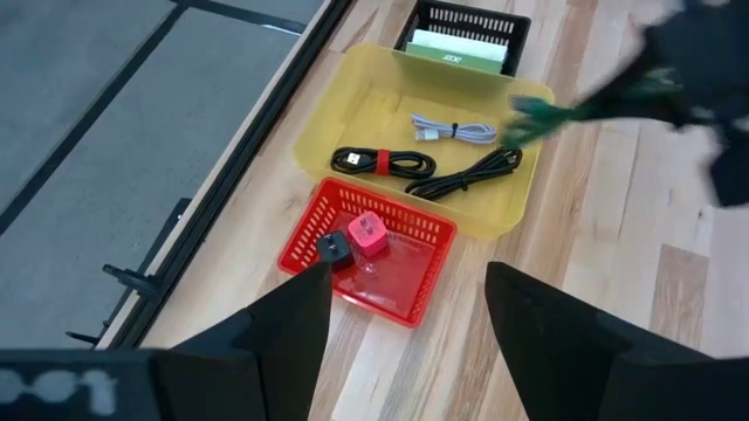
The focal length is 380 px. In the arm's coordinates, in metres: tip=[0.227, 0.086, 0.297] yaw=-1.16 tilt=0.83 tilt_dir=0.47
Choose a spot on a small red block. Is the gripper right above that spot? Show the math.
Small red block: at (369, 234)
Where the gripper would land: (408, 375)
Offset right in the image ≈ -0.038 m
Offset up in the image ≈ 0.134 m
Image right, in the arm's axes = (cos(yaw), sin(yaw)) = (cos(-1.16), sin(-1.16)) = (0.399, -0.917)
Image up, in the arm's axes = (-sin(yaw), cos(yaw)) = (0.917, 0.399)
Move = offset right * image right + offset up * image up = -0.038 * (0.399, -0.917) + 0.134 * (0.917, 0.399) = (0.108, 0.088) m
Goal = tip + move = (0.227, 0.086) + (0.108, 0.088) = (0.335, 0.174) m
Distance to move = sqrt(0.108^2 + 0.088^2) = 0.139 m
Lined up (within 0.02 m)? 0.139 >= 0.02, so no
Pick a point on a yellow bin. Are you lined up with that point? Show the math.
Yellow bin: at (350, 87)
Where the gripper would land: (408, 375)
Offset right in the image ≈ -0.065 m
Offset up in the image ≈ 0.349 m
Image right, in the arm's axes = (cos(yaw), sin(yaw)) = (cos(-1.16), sin(-1.16)) = (0.399, -0.917)
Image up, in the arm's axes = (-sin(yaw), cos(yaw)) = (0.917, 0.399)
Move = offset right * image right + offset up * image up = -0.065 * (0.399, -0.917) + 0.349 * (0.917, 0.399) = (0.294, 0.199) m
Goal = tip + move = (0.227, 0.086) + (0.294, 0.199) = (0.521, 0.285) m
Distance to move = sqrt(0.294^2 + 0.199^2) = 0.355 m
Lined up (within 0.02 m)? 0.355 >= 0.02, so no
